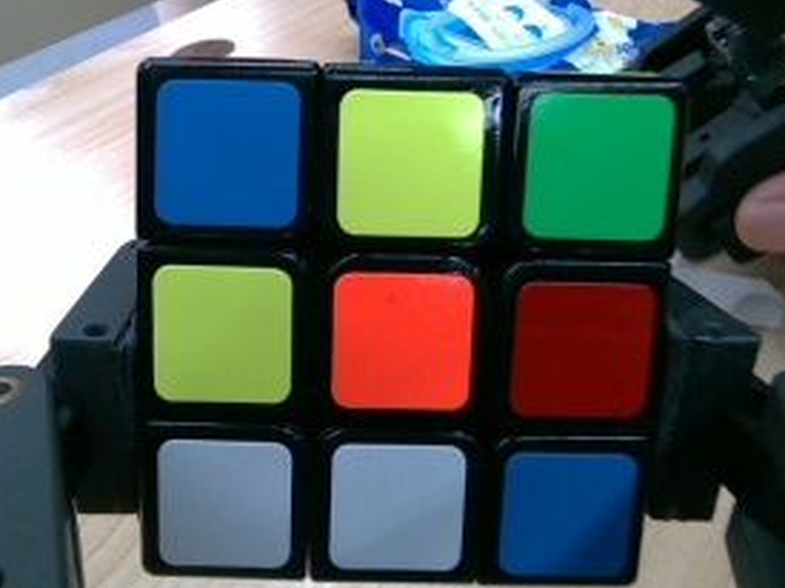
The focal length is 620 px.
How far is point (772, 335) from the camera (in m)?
0.195
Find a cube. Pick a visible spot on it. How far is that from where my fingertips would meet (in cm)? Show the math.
Where the fingertips would meet: pixel (359, 273), depth ≈ 11.2 cm
Cube: pixel (406, 338), depth ≈ 7.0 cm
Ahead = object depth - fingertip depth = 7.0 - 11.2 = -4.2 cm
Right of the fingertips ≈ 0.2 cm
Down from the fingertips ≈ 0.7 cm
Total distance = sqrt(ahead^2 + right^2 + down^2) = sqrt((-4.2)^2 + 0.2^2 + 0.7^2) = 4.3 cm
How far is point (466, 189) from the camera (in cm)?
6.8
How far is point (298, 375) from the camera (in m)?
0.071
